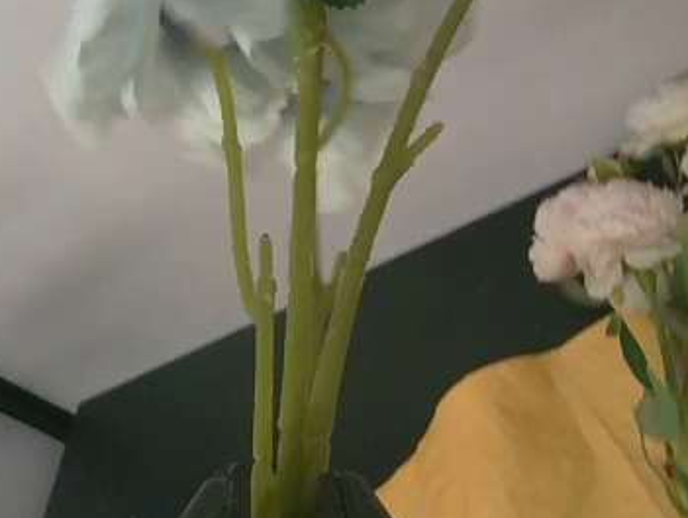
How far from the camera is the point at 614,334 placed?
1.473ft

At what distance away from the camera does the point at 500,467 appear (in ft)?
1.454

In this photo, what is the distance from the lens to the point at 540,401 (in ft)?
1.543

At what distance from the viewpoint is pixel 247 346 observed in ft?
2.434

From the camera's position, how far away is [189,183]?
609 millimetres

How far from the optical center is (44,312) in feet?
2.550

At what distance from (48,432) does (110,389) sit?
12.2cm

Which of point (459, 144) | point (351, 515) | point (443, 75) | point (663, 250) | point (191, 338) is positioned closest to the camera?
point (351, 515)

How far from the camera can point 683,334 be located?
1.369 feet

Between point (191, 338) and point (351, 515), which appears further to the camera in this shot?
point (191, 338)

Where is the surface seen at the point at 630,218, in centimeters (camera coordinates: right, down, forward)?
(15.1, -2.2, 42.4)

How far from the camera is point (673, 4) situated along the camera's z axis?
463 mm

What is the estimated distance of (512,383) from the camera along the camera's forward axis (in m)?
0.475

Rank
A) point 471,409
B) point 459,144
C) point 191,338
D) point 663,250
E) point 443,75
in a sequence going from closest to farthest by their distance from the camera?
point 663,250 < point 471,409 < point 443,75 < point 459,144 < point 191,338

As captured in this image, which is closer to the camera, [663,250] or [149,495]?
[663,250]

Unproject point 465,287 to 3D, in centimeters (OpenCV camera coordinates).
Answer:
(8.9, 2.1, 58.5)

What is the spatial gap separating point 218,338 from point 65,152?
0.273m

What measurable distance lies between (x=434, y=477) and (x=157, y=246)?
0.326 meters

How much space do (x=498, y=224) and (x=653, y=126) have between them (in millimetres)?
157

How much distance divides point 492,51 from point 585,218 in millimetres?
125

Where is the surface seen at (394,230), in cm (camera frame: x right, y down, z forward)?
(4.0, -2.3, 63.5)

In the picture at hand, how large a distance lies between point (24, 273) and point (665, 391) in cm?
57.8

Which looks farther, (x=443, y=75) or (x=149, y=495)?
(x=149, y=495)
